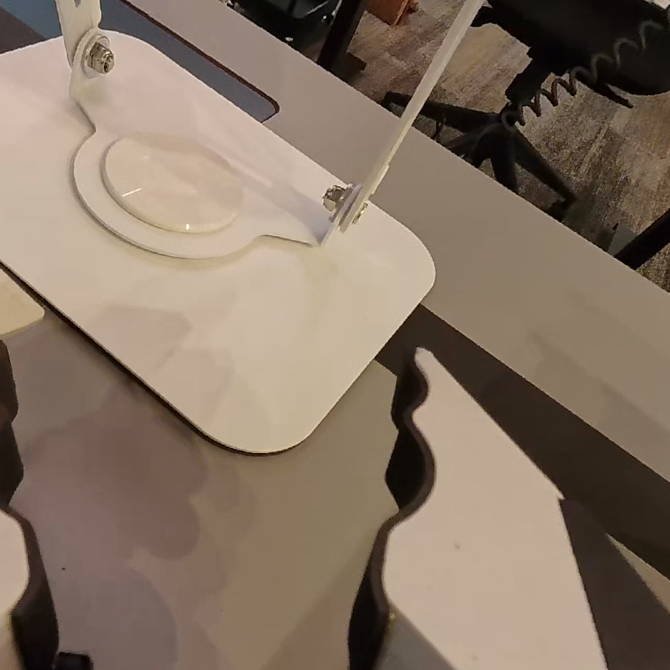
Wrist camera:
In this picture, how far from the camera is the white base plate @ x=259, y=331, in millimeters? 225 millimeters or so.
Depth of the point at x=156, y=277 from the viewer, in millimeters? Estimated at 219 millimeters.
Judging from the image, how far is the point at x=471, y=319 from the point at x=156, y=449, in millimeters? Just about 170 millimeters.
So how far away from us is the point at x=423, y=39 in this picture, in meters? It's 2.541 meters away.
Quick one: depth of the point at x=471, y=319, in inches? About 11.5 inches.
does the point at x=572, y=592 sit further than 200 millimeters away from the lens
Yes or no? no
